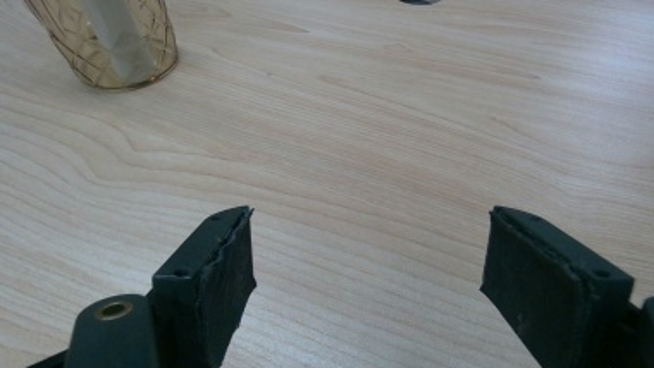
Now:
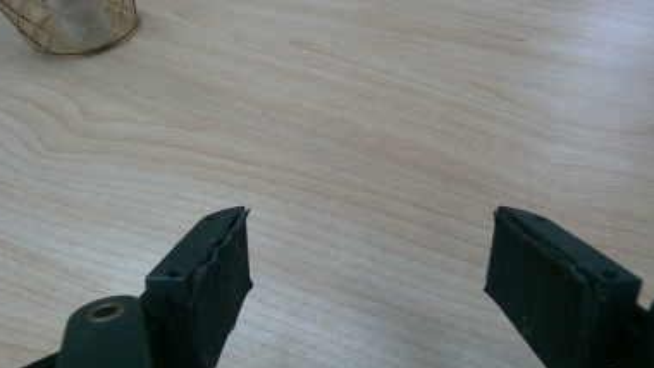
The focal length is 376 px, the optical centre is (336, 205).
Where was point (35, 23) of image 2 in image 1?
[84, 58]
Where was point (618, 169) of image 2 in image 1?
[632, 202]
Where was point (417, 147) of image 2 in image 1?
[441, 179]
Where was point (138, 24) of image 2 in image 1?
[177, 60]
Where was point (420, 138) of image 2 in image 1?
[444, 170]
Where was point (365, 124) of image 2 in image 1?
[392, 157]
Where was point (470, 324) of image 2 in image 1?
[498, 348]
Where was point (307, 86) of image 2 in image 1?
[336, 120]
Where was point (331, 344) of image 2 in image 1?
[369, 366]
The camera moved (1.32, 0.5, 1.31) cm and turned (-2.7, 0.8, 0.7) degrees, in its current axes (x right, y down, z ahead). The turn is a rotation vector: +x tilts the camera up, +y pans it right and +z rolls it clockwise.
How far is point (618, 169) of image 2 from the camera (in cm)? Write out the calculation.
Same point in image 1: (632, 202)
Lens distortion: small
Corrected for the turn = (632, 202) rotated by (2.7, -0.8, -0.7) degrees = (624, 181)
Shift in y = 181 - 169 = 12 px
Pixels from centre = 181 - 205 = -24 px
Depth = (focal length * move down - pixels from centre * move ahead) / shift = (376 * 0.5 - (-24) * 1.31) / 12 = (188 - (-31.44)) / 12 = 219.44 / 12 = 18.3 cm
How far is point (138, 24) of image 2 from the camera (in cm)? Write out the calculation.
Same point in image 1: (177, 60)
Lens distortion: small
Corrected for the turn = (177, 60) rotated by (2.7, -0.8, -0.7) degrees = (166, 40)
Shift in x = 166 - 138 = 28 px
Pixels from centre = 166 - 336 = -170 px
Depth = (focal length * move right - pixels from centre * move ahead) / shift = (376 * 1.32 - (-170) * 1.31) / 28 = (496.32 - (-222.7)) / 28 = 719.02 / 28 = 25.7 cm
